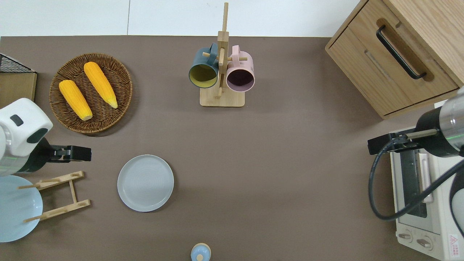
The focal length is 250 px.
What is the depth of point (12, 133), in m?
0.379
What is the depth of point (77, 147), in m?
0.495
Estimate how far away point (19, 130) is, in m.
0.384
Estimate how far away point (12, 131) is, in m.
0.381
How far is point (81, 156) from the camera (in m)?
0.504
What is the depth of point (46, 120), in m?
0.401
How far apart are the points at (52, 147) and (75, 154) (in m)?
0.040
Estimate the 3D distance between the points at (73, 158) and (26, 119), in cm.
11.5
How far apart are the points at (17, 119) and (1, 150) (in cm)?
5.4
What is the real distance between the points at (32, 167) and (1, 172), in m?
0.057
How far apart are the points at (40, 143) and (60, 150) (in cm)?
4.2
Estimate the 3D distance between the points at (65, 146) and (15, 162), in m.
0.124
